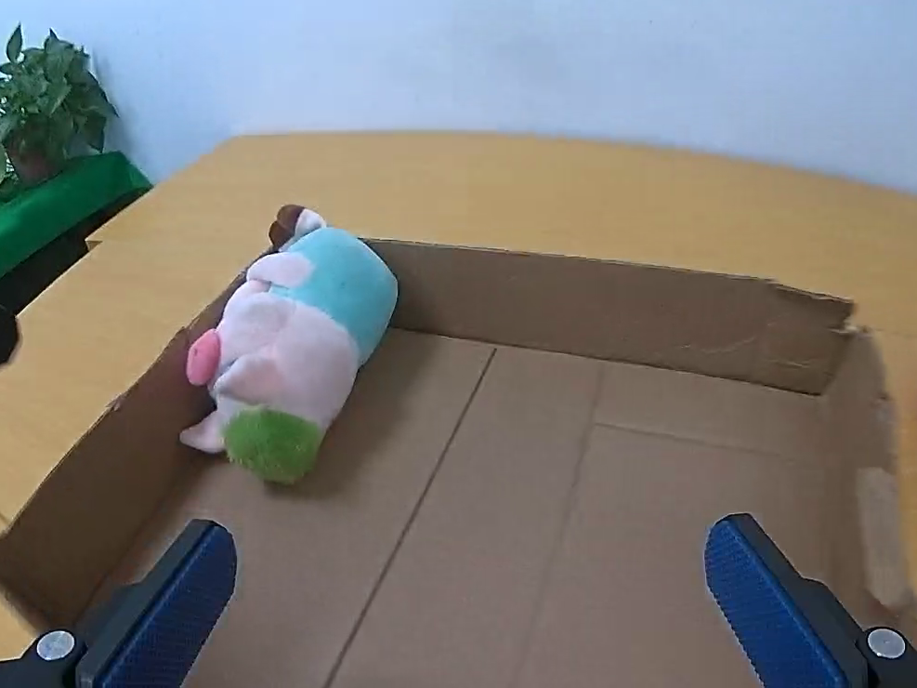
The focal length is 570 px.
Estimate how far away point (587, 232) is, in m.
0.572
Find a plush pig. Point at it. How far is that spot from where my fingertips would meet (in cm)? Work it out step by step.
Where the fingertips would meet: pixel (473, 510), depth ~ 12.9 cm
Plush pig: pixel (294, 335), depth ~ 33.0 cm
Forward = object depth - fingertip depth = 33.0 - 12.9 = 20.1 cm
Right of the fingertips ~ -10.5 cm
Down from the fingertips ~ -4.7 cm
Distance = sqrt(forward**2 + right**2 + down**2) = sqrt(20.1**2 + (-10.5)**2 + (-4.7)**2) = 23.2 cm
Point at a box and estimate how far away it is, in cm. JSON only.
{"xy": [475, 650], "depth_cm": 26.2}
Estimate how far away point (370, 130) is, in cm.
88.4
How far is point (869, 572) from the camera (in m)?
0.201
